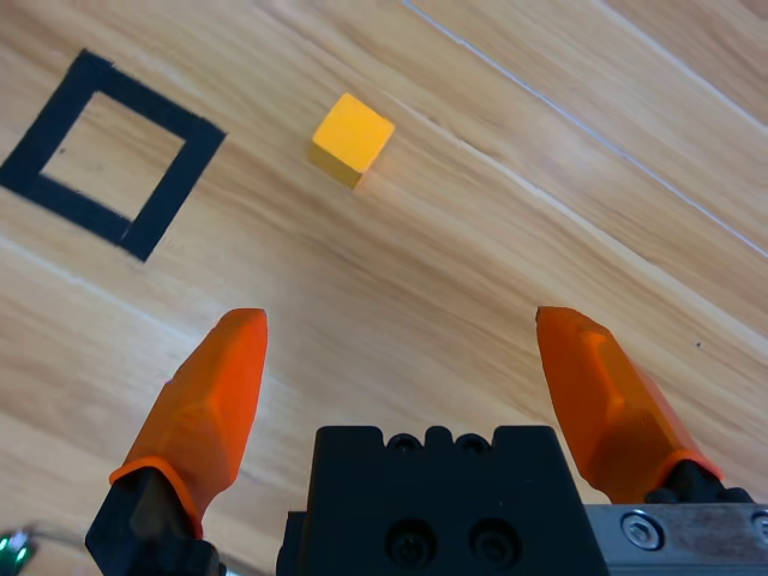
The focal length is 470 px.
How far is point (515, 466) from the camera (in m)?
0.07
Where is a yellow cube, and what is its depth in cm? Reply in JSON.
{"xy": [353, 132], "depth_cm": 29.3}
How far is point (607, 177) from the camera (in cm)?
37.4
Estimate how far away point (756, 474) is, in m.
0.40
